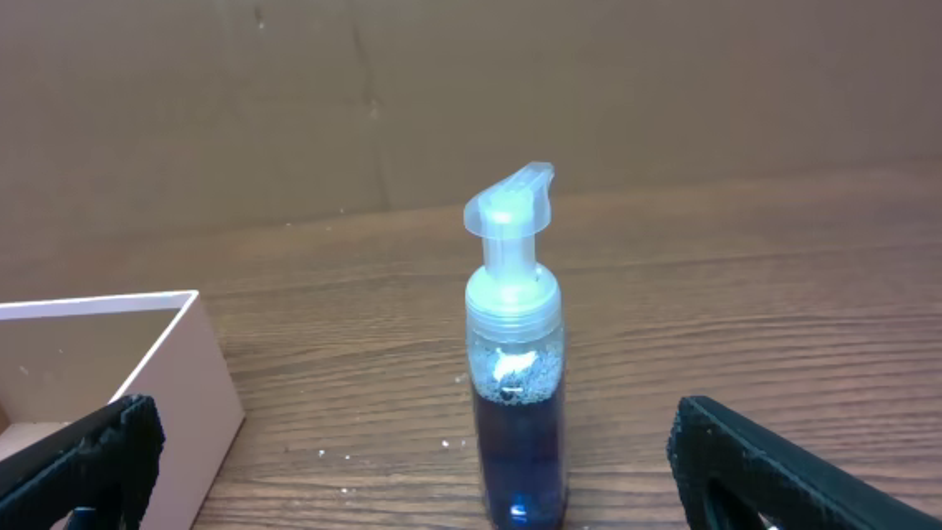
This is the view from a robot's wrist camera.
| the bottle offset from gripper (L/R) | right 4 centimetres |
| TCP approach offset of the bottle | 11 centimetres |
